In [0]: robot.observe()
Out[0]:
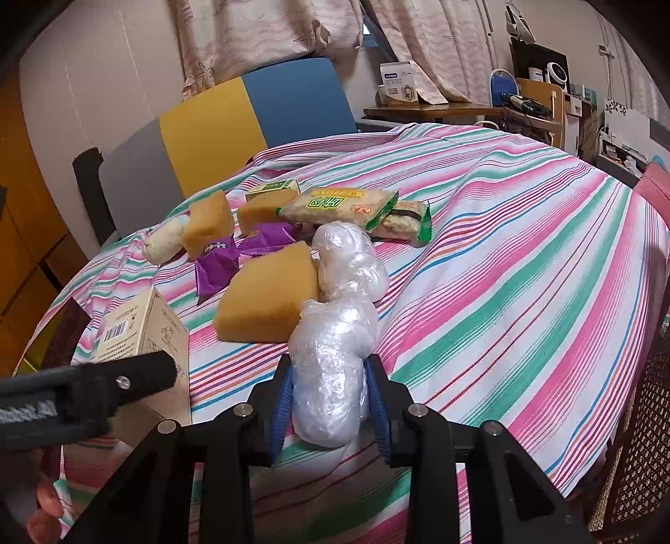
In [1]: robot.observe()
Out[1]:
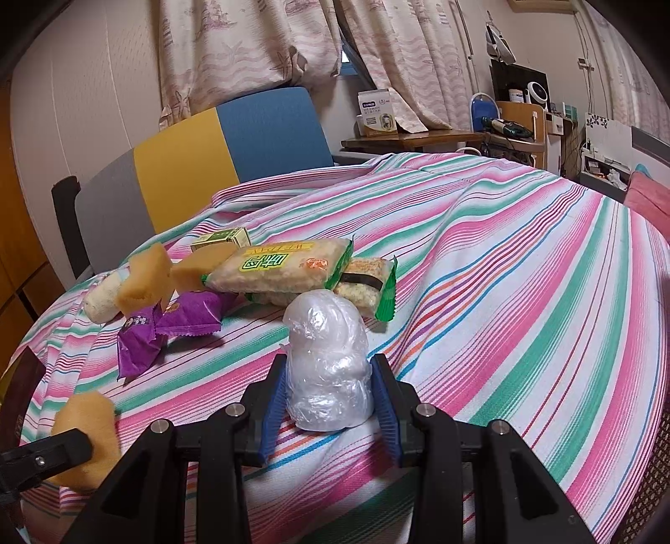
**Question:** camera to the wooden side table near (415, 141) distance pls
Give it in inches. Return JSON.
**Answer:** {"estimate_in": 30.4}

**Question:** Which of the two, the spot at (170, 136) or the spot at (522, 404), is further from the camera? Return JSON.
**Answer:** {"estimate": "spot at (170, 136)"}

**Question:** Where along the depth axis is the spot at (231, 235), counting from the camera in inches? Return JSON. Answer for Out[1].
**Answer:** {"estimate_in": 10.8}

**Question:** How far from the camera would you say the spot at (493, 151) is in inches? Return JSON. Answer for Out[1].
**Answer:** {"estimate_in": 44.8}

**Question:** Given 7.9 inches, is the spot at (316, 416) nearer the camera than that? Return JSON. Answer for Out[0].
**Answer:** {"estimate": true}

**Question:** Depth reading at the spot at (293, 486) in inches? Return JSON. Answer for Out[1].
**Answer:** {"estimate_in": 3.3}

